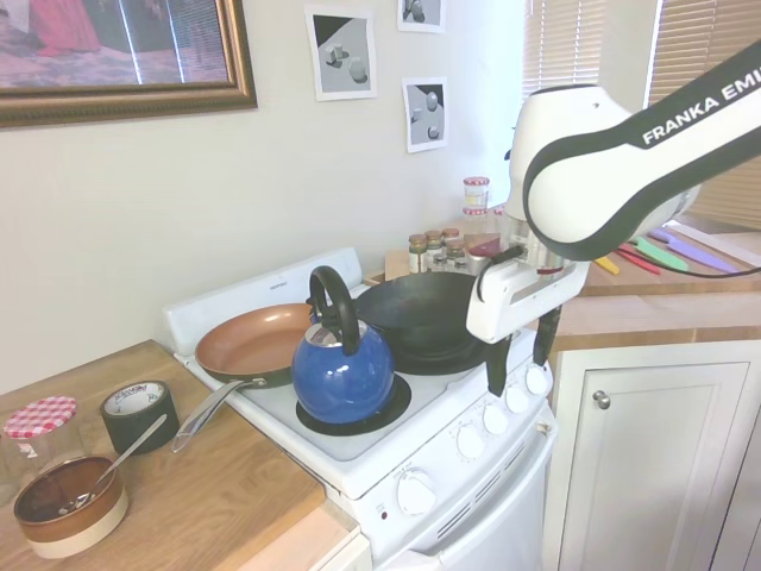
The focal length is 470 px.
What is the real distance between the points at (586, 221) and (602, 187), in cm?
2.7
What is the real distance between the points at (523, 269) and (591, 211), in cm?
15.6
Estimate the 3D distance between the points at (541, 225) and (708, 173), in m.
0.12
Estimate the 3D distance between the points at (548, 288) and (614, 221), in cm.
21.0
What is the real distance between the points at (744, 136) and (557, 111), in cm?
18.0
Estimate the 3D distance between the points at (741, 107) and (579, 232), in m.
0.12
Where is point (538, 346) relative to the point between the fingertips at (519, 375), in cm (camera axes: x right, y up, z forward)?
2.9, 3.6, 1.3
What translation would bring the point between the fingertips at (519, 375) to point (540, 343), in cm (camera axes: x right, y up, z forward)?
3.1, 4.1, 0.8
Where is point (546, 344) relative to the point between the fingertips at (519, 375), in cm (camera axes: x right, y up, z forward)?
3.6, 4.0, 0.1
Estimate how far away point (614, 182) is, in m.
0.33
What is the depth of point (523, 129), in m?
0.47
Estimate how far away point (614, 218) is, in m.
0.34
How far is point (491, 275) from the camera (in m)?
0.48
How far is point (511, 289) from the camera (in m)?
0.49
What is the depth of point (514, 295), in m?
0.51
